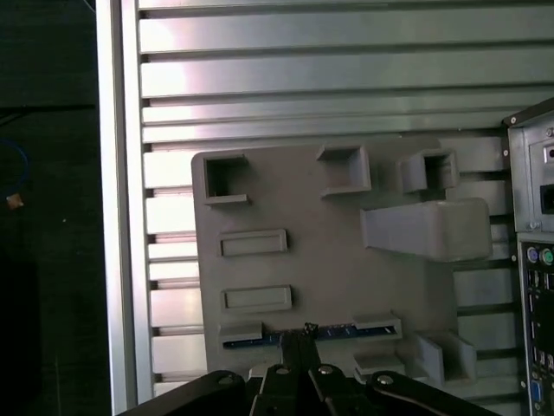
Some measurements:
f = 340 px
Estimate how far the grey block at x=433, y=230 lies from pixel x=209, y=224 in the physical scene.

18.4 centimetres.

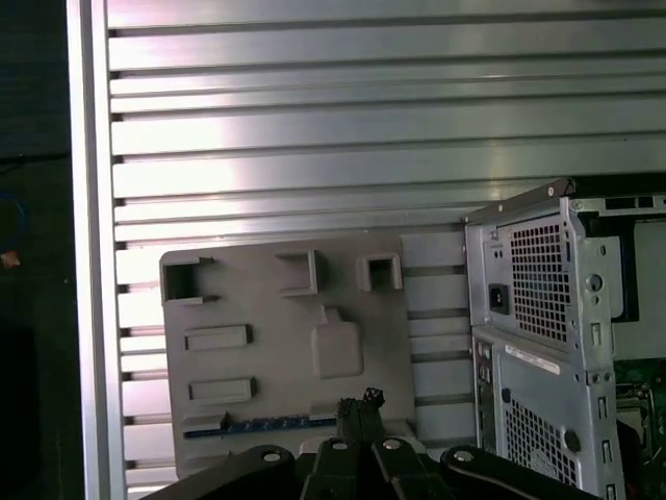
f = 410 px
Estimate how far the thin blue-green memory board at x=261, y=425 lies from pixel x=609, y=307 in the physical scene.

27.3 centimetres.

